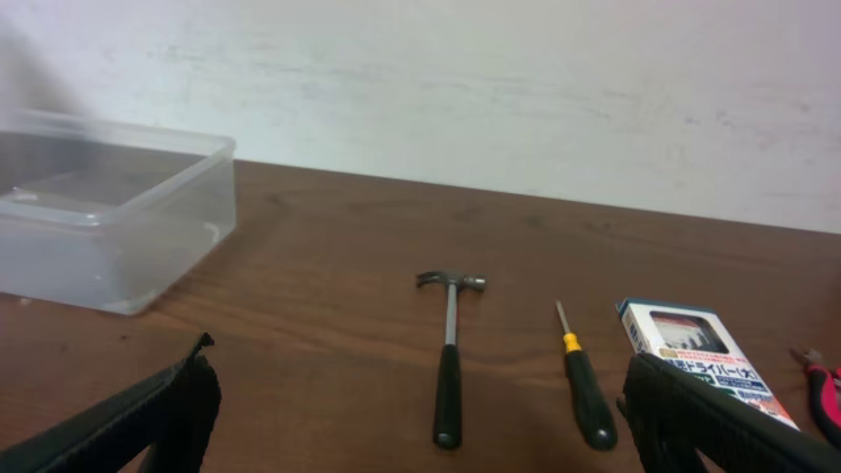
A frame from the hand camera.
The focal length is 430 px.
- is the gripper right of the screwdriver @ (594,418)
Yes or no?
= No.
- is the gripper right of the hammer @ (456,281)
Yes or no?
= No.
- is the gripper right of the container @ (150,195)
Yes or no?
= Yes.
